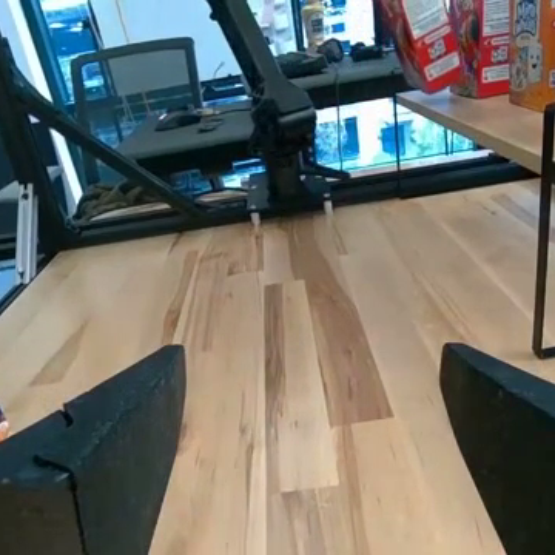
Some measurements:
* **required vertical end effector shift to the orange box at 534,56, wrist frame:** 84 millimeters up
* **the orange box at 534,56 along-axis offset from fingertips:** 370 millimeters
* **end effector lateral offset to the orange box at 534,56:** 213 millimeters to the right
